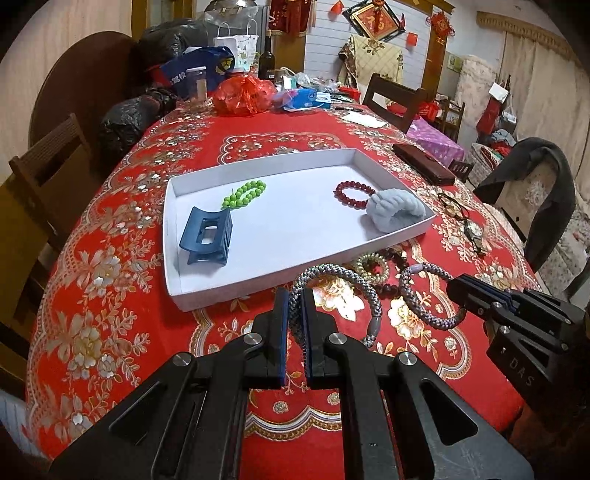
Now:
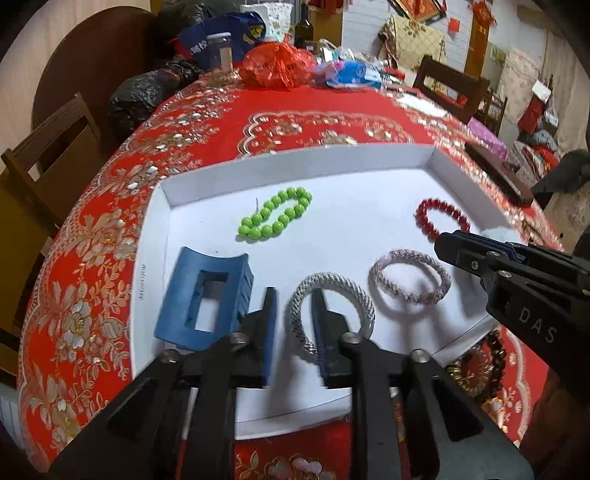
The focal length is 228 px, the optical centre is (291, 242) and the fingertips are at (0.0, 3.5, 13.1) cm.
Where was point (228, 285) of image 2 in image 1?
[218, 226]
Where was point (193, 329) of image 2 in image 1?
[200, 244]
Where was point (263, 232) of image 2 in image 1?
[237, 203]
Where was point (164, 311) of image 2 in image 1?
[184, 236]
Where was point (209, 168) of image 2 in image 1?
[199, 171]
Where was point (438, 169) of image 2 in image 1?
[358, 163]
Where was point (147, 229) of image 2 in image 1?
[166, 207]
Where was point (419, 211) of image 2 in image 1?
[337, 188]
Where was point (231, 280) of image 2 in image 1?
[220, 223]
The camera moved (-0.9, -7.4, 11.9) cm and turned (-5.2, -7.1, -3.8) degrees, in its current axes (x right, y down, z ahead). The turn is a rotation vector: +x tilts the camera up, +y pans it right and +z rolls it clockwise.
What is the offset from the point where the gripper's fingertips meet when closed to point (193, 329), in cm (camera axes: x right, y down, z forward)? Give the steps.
Same point in image 1: (200, 244)
Lens distortion: too large to triangulate
Depth by eye ≈ 11.6 cm
Right of the camera ≈ -5.7 cm
Down from the camera ≈ 5.0 cm
Offset = (right, down, depth) − fingertips = (-5.7, 5.0, 11.6) − (0.0, 3.5, 13.1) = (-5.7, 1.5, -1.5) cm
Between the fingers? no
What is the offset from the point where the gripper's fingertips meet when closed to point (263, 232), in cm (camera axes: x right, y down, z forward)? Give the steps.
Same point in image 1: (237, 203)
Lens distortion: small
Corrected for the turn = (237, 203) rotated by (5.2, 7.1, 3.8) degrees = (269, 180)
Disparity in y = 180 − 232 = -52 px
Pixels from centre = 180 − 242 = -62 px
Depth = (focal length × move down − pixels from centre × move ahead) ÷ disparity = (228 × (-7.4) − (-62) × 11.9) ÷ (-52) = (-1687.2 − (-737.8)) ÷ (-52) = -949.4 ÷ (-52) = 18.3 cm
Right of the camera = (x − centre x) × depth ÷ focal length = (263 − 291) × 18.3 ÷ 228 = -2.2 cm
Down from the camera = (y − centre y) × depth ÷ focal length = (232 − 242) × 18.3 ÷ 228 = -0.8 cm
Offset = (right, down, depth) − fingertips = (-2.2, -0.8, 18.3) − (0.0, 3.5, 13.1) = (-2.2, -4.3, 5.2) cm
Between the fingers? no
